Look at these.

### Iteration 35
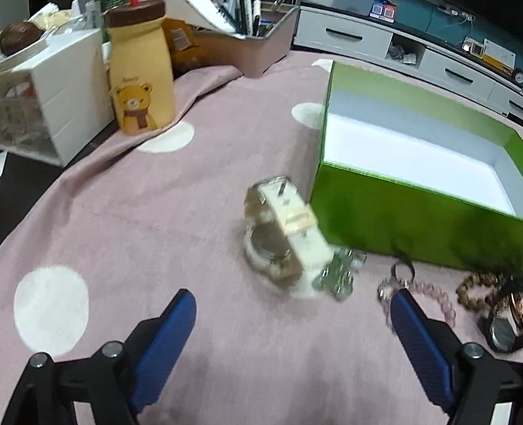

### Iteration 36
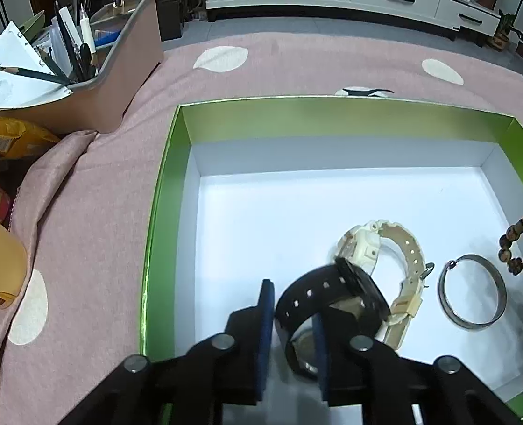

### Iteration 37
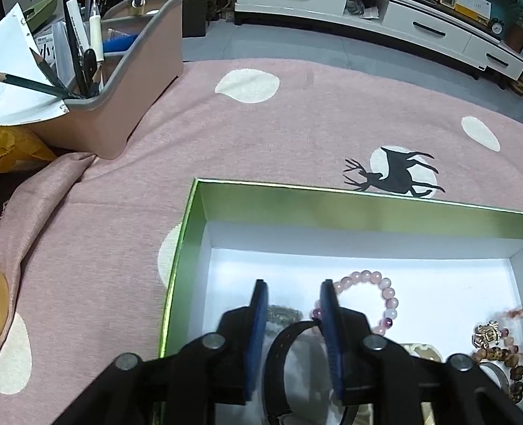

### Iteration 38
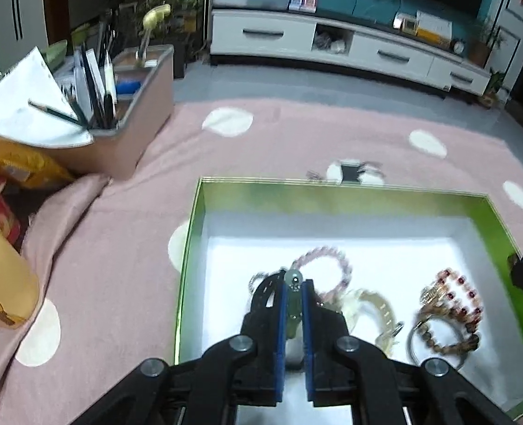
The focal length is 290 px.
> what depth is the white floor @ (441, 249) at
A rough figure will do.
Somewhere near 27 cm.
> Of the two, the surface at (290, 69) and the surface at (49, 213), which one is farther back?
The surface at (290, 69) is farther.
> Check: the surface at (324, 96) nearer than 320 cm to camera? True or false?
True
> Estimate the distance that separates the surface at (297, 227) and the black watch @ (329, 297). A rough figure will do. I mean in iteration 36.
Roughly 9 cm in a straight line.
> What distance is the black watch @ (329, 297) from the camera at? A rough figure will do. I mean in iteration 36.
Maybe 11 cm.
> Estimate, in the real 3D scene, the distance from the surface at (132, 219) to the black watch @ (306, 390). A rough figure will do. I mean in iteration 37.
That's roughly 17 cm.
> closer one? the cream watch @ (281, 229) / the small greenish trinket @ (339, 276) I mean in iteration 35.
That's the cream watch.
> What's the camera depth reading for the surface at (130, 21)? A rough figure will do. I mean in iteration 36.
I'd estimate 24 cm.
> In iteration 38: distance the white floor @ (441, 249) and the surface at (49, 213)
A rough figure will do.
Somewhere around 42 cm.
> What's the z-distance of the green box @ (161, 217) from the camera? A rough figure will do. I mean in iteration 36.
The camera is 13 cm from the green box @ (161, 217).
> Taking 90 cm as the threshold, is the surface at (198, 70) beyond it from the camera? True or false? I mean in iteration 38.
True
